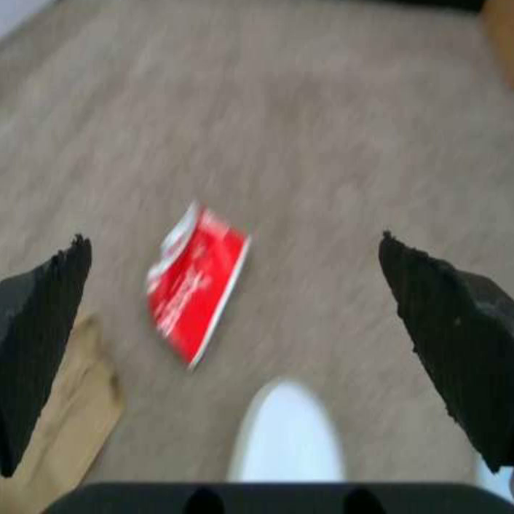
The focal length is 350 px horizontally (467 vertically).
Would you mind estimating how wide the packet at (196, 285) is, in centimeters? Roughly 9.5 centimeters.
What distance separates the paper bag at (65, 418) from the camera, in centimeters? Roughly 32.6 centimeters.
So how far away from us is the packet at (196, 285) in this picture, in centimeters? Roughly 42.0 centimeters.
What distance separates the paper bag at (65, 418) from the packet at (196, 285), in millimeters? Roughly 174 millimeters.
